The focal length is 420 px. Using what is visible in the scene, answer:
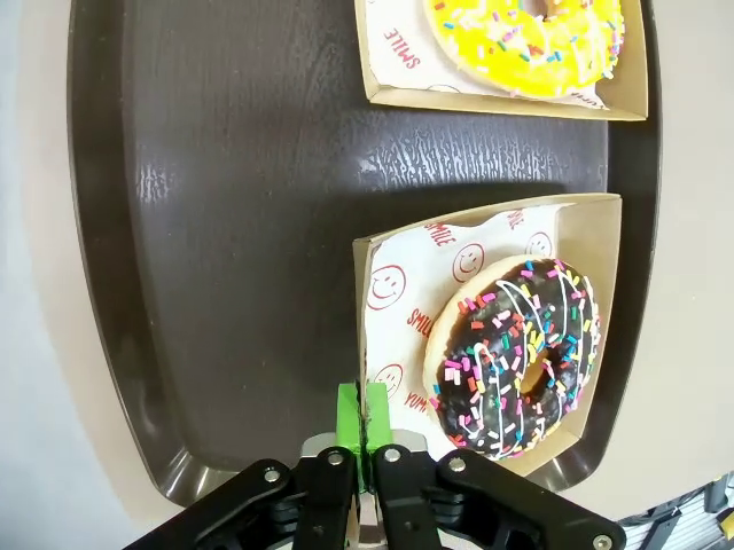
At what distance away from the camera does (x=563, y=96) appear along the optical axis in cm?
15.4

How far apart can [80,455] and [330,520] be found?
28.0cm

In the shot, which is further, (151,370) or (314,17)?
(151,370)

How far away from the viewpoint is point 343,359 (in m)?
0.216

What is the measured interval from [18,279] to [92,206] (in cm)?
10.2

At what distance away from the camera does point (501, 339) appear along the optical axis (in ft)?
0.482

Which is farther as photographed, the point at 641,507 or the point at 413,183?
the point at 641,507

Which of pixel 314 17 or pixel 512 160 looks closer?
pixel 314 17

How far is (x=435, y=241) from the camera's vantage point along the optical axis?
0.149 metres

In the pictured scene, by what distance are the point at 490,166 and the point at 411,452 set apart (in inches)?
5.52

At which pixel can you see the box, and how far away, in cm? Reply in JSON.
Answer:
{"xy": [598, 287], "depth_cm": 18.0}

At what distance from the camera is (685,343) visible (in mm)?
229

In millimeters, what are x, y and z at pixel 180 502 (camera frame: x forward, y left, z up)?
(221, 119, -142)

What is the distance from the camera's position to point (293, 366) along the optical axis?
0.217 m

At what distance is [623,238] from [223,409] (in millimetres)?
244

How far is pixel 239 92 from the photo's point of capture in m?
0.174

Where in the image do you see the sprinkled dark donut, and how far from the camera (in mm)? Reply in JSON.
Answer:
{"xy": [516, 356], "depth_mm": 150}

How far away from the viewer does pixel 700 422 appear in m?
0.256

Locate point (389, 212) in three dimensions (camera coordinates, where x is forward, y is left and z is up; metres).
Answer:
(0.194, -0.011, 0.032)
